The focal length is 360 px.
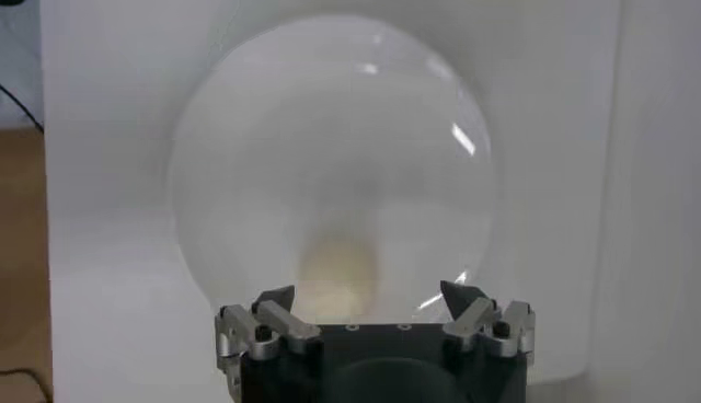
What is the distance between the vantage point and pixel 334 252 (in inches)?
14.22

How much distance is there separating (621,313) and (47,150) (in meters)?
0.625

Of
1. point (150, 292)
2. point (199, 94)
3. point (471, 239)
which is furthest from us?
point (471, 239)

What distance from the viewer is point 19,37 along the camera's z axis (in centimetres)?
70.7

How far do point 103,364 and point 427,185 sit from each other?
34.7 cm

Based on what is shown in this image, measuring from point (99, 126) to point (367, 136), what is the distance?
23.6 centimetres

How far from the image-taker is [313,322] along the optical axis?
360 mm

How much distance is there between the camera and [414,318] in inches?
14.75

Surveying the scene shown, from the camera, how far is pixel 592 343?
18.54 inches

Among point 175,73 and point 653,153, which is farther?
point 653,153

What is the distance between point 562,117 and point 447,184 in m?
0.174

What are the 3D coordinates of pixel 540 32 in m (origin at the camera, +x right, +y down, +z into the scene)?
(0.211, -0.198, 0.402)

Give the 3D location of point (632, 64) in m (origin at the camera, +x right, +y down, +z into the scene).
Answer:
(0.330, -0.170, 0.422)

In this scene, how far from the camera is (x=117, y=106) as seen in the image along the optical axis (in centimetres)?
30.4

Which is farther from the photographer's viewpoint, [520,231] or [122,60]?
[520,231]

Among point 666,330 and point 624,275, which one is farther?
point 624,275

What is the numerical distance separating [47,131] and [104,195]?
2.58 inches

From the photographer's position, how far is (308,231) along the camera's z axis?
352 millimetres

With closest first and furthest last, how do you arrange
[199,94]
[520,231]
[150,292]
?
1. [199,94]
2. [150,292]
3. [520,231]

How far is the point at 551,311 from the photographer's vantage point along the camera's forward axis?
17.70 inches

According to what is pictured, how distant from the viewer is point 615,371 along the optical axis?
1.462ft

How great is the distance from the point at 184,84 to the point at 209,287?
179mm

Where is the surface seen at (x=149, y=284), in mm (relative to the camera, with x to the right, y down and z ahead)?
(-184, 69, 324)
